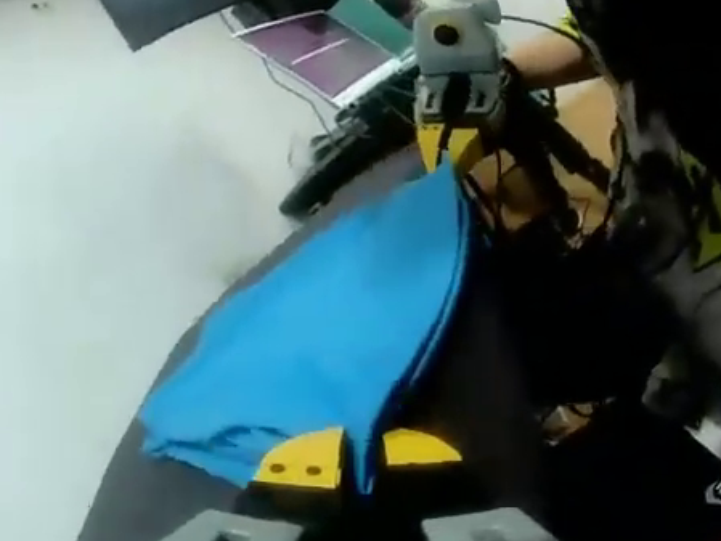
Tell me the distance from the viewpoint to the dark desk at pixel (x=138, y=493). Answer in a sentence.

The depth of the dark desk at pixel (x=138, y=493) is 0.25 meters.

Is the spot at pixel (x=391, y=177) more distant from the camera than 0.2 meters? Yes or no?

Yes.

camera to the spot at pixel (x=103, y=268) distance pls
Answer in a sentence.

In camera coordinates, the spot at pixel (x=103, y=268) has a depth of 0.64 meters.

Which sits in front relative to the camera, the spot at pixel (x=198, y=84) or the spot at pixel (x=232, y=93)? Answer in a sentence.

The spot at pixel (x=198, y=84) and the spot at pixel (x=232, y=93) differ in depth, and the closer of them is the spot at pixel (x=198, y=84).

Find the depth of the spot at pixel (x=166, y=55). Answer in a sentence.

From the lens, the spot at pixel (x=166, y=55) is about 1.15 meters away.

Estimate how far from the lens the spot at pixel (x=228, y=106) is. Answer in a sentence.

The z-distance from the camera to the spot at pixel (x=228, y=106) is 1.37 meters.

